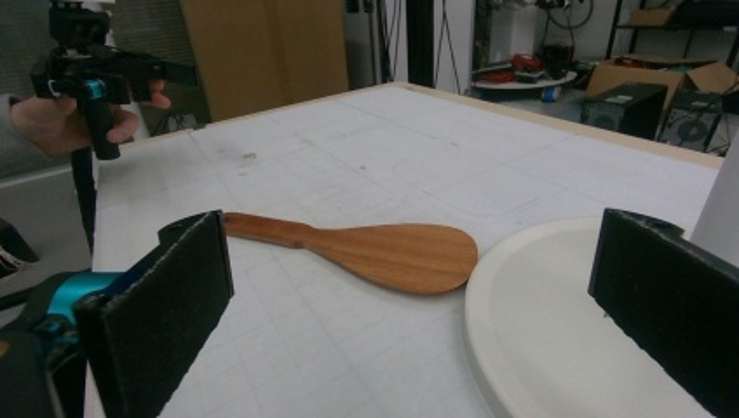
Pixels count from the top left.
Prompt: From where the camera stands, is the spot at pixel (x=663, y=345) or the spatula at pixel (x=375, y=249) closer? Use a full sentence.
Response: Checking the spot at pixel (x=663, y=345) against the spatula at pixel (x=375, y=249), the one with less depth is the spot at pixel (x=663, y=345).

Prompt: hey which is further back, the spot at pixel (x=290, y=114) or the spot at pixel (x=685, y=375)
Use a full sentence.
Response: Out of the spot at pixel (x=290, y=114) and the spot at pixel (x=685, y=375), the one further from the camera is the spot at pixel (x=290, y=114).

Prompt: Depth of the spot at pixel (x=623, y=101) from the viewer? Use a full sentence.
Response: The depth of the spot at pixel (x=623, y=101) is 1.462 metres.

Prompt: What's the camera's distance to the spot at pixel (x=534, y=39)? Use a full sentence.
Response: In camera coordinates, the spot at pixel (x=534, y=39) has a depth of 3.099 metres.

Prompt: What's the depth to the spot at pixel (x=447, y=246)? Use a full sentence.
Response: From where the picture was taken, the spot at pixel (x=447, y=246) is about 0.261 metres away.

